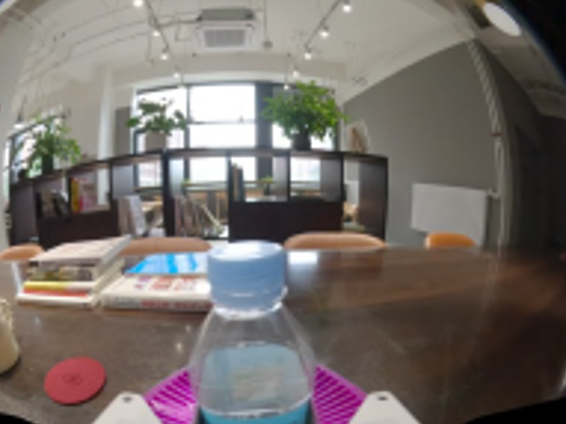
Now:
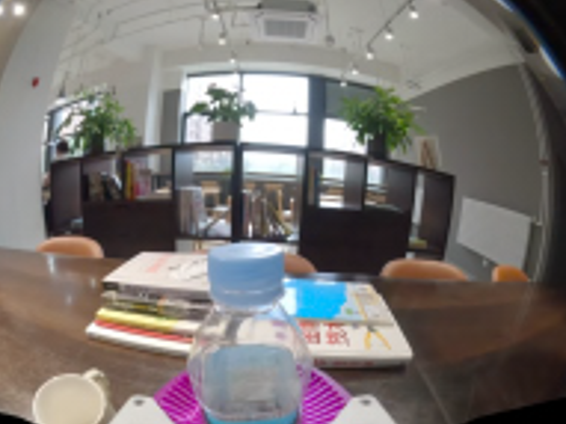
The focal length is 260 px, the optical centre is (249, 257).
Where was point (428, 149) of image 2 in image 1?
[357, 135]
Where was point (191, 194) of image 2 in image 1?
[128, 202]
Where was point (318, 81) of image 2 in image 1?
[264, 87]
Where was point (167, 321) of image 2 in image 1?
[66, 283]
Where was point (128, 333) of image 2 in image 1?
[42, 294]
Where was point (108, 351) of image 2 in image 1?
[28, 308]
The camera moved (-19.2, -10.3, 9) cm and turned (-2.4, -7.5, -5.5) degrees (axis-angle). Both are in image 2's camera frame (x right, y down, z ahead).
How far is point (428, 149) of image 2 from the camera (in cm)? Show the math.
Same point in image 1: (357, 135)
Lens distortion: too large to triangulate
Depth by eye: about 139.4 cm
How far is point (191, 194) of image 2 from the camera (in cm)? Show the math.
Same point in image 1: (128, 202)
Lens distortion: too large to triangulate
Depth by eye: about 153.3 cm
